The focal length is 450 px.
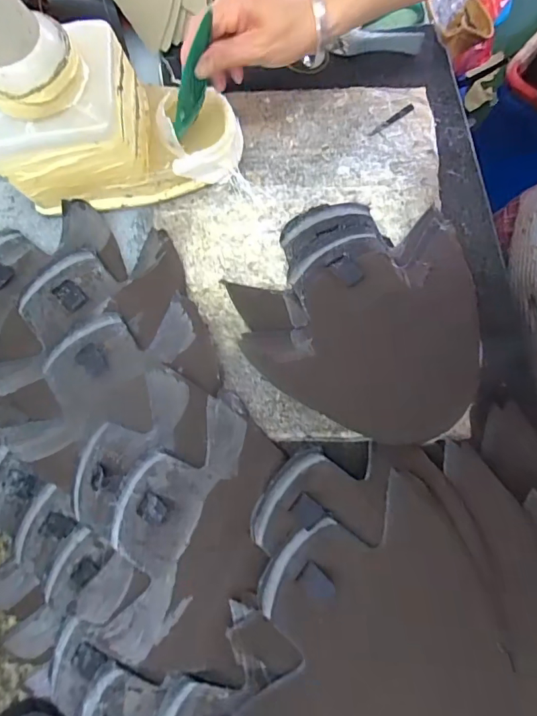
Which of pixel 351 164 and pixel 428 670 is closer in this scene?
pixel 428 670

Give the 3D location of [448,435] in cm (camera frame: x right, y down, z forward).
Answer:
(14.8, 5.9, 40.1)

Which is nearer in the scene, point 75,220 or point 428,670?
point 428,670

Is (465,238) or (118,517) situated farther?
(465,238)

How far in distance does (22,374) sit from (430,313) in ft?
1.233

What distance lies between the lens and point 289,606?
36.9 centimetres

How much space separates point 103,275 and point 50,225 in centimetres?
8.2

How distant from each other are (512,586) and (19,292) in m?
0.477

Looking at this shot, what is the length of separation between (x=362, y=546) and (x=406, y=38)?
479 mm

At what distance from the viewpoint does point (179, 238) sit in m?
0.416

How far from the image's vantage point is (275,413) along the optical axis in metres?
0.405

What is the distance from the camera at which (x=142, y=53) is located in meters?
0.431

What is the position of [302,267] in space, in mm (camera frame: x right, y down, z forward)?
(29, -84, 395)

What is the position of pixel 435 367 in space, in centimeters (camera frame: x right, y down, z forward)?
(14.3, 0.4, 40.7)

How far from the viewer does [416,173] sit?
426 mm

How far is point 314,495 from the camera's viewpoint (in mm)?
394

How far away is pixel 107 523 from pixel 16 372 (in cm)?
16.0

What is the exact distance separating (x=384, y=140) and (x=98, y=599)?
0.485 m

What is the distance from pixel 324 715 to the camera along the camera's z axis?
373 mm

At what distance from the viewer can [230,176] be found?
417 mm

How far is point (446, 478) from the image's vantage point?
38.9 cm
